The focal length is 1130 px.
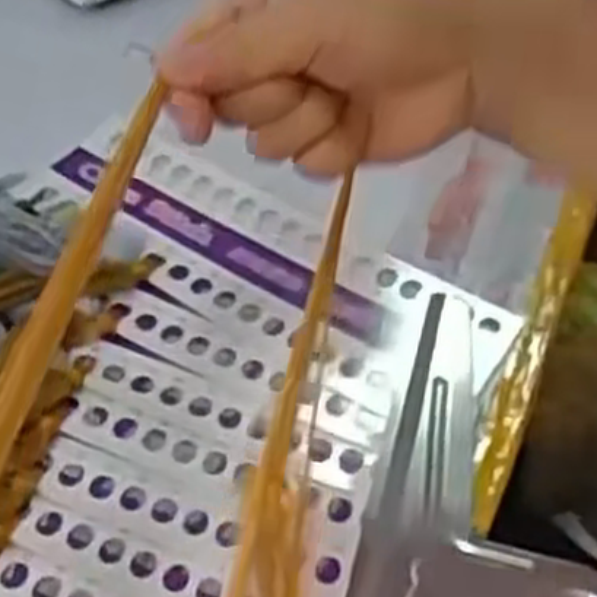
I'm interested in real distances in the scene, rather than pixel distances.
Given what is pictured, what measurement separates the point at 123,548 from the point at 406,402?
5.38 inches

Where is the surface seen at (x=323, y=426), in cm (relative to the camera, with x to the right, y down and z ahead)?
(1.0, 5.3, 48.1)

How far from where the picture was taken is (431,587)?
0.433 meters

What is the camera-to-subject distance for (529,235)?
0.573 meters

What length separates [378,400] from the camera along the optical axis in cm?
49.3

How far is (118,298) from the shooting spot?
512 mm

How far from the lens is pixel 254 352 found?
50.4 centimetres

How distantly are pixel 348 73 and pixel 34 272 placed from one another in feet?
0.591

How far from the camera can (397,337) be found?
516 mm

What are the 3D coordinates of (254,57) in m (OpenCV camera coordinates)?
(-0.015, -0.082, 0.379)

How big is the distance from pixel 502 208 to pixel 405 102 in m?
0.209

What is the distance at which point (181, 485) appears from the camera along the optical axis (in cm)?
45.6

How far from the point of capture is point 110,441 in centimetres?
46.4

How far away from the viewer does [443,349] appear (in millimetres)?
513

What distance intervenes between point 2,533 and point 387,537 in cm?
14.7

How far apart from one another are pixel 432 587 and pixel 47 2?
0.451 m

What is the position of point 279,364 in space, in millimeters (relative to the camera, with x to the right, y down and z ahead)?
(-9, 28, 500)
